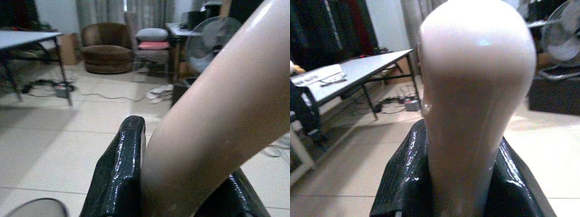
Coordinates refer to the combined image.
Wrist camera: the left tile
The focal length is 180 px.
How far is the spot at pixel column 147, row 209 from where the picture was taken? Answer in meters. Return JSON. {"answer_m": 0.061}
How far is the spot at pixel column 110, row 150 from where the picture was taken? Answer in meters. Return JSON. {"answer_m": 0.066}
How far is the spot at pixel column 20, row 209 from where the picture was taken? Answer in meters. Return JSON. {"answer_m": 0.600}
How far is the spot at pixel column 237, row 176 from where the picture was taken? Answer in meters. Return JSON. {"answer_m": 0.066}
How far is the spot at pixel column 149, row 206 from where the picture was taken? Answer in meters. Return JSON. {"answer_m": 0.061}
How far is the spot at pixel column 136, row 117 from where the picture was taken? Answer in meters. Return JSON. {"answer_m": 0.105}
